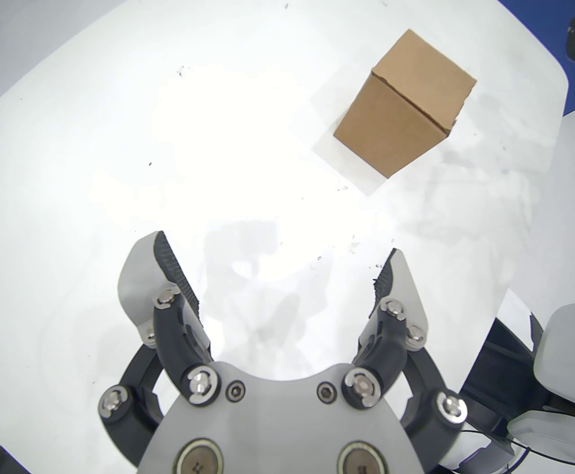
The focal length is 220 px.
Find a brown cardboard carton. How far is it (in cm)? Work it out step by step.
Position in the image: (408, 104)
Endpoints: (367, 78), (443, 138)
Size in the image = √((443 − 367)² + (138 − 78)²) = 97 px
Physical size ≈ 8.0 cm
Distance from the camera = focal length × physical size ÷ size in the image = 220 × 8.0 ÷ 97 = 18.1 cm
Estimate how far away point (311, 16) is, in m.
0.267
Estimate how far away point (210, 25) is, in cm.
24.1
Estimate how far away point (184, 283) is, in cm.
9.3
